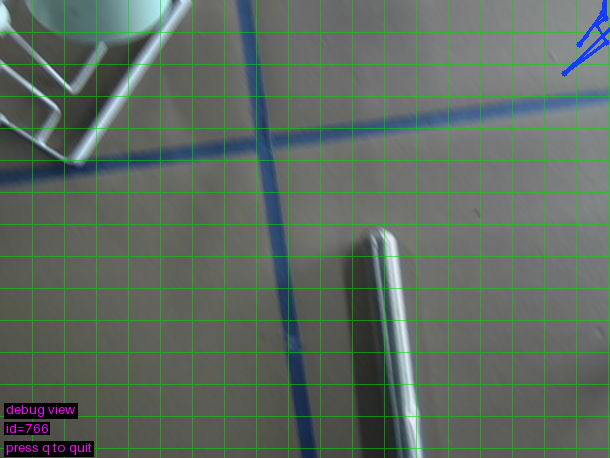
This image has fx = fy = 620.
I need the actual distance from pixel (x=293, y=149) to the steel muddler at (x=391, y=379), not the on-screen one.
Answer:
0.161 m
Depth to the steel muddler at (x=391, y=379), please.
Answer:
0.392 m
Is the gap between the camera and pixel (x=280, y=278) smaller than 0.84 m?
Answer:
yes
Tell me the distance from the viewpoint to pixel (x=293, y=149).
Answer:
0.414 m
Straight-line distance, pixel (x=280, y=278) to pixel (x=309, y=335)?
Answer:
0.041 m
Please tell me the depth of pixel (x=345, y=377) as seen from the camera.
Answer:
0.407 m
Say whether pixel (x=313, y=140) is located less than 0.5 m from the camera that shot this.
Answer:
yes
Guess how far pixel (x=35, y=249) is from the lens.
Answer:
0.404 m
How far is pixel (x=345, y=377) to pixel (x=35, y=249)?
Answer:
0.216 m
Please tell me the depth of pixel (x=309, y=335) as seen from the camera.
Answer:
0.408 m
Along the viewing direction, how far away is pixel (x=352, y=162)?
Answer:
0.415 m
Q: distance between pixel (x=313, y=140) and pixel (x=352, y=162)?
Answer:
0.030 m
